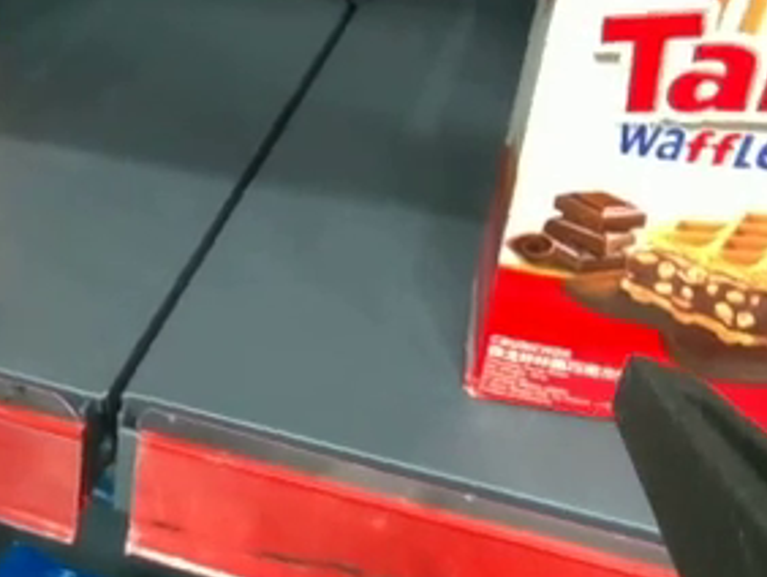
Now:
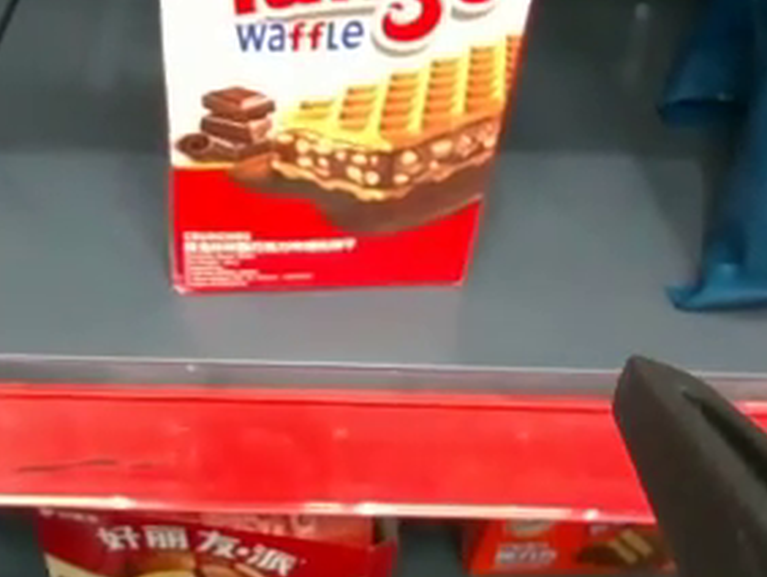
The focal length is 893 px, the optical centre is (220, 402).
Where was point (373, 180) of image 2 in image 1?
[746, 323]
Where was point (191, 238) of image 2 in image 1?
[499, 342]
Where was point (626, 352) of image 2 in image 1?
out of view
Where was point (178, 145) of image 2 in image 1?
[511, 243]
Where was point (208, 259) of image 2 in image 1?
[512, 368]
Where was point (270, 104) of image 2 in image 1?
[639, 218]
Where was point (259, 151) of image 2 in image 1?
[610, 266]
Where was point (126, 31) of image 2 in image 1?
[460, 71]
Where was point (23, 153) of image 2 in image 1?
[324, 196]
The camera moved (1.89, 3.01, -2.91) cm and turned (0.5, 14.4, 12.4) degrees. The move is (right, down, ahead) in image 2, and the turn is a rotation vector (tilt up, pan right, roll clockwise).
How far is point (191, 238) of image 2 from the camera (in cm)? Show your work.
Same point in image 1: (499, 342)
Lens distortion: small
Corrected for the turn = (499, 342) rotated by (-0.5, -14.4, -12.4) degrees = (250, 320)
Shift in y = 320 - 238 = 82 px
Pixels from centre = 320 - 402 = -82 px
Depth = (focal length * move down - pixels from centre * move ahead) / shift = (893 * 3.01 - (-82) * (-2.91)) / 82 = (2687.93 - 238.62) / 82 = 2449.31 / 82 = 29.9 cm
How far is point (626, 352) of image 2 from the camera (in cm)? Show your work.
Same point in image 1: out of view, so can't triangulate
Depth ≈ 29.2 cm
